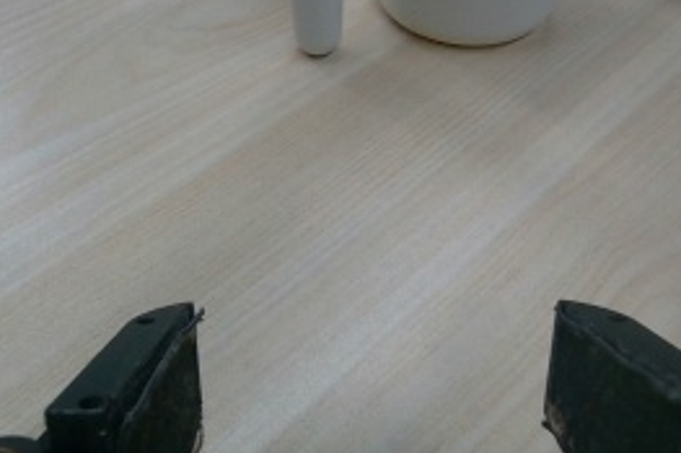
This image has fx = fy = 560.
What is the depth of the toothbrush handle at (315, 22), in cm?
19.1
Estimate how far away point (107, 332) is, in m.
0.15
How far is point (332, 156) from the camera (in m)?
0.18
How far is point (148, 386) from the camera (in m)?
0.08
